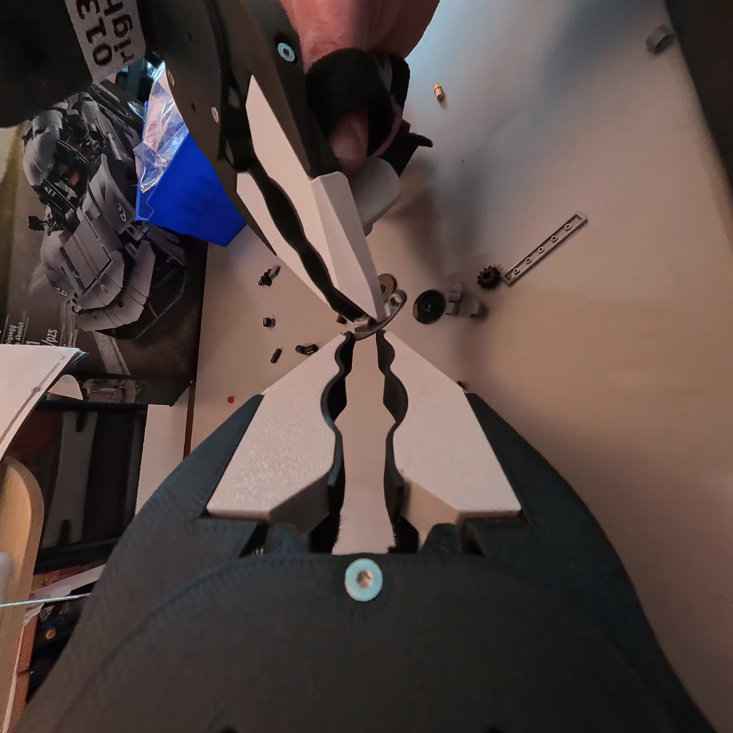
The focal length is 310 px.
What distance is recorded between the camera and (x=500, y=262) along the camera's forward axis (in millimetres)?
190

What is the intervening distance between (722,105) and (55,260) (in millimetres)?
534

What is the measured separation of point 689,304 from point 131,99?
638 mm

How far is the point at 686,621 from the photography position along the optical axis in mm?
122

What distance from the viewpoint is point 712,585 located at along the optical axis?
0.12m

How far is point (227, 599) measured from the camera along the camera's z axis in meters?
0.05

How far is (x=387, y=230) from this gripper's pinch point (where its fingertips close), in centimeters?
14.0

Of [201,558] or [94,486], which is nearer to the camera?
[201,558]

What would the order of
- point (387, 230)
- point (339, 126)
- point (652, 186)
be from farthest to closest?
point (387, 230) > point (652, 186) > point (339, 126)

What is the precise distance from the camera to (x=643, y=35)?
162mm

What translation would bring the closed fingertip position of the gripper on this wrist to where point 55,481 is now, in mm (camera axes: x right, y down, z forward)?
(-945, 364, 782)

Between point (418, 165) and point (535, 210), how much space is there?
0.351 ft

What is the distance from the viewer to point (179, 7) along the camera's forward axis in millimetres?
115

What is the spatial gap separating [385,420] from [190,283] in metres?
0.39

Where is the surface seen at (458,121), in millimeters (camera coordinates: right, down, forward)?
(67, -180, 225)

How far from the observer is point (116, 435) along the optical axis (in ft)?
3.51

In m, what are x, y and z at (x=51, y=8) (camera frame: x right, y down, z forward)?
(-0.106, -0.120, 0.104)

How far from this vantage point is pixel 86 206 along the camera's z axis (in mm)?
364

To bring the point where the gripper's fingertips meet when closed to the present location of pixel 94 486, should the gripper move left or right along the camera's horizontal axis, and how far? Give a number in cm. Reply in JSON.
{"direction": "left", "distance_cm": 88.1}

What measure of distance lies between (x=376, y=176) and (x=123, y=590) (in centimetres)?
16.6

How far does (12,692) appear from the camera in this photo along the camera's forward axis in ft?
3.31

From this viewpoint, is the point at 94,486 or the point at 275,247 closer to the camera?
the point at 275,247

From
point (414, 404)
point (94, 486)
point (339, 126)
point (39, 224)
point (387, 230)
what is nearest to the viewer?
point (414, 404)

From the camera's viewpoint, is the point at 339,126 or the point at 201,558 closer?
the point at 201,558

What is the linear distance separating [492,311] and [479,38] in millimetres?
209

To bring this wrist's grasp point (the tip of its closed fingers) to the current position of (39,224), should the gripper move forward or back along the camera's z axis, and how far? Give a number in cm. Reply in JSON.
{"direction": "forward", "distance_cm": 17.8}

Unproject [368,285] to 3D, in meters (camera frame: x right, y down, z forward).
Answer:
(0.001, -0.036, 0.138)
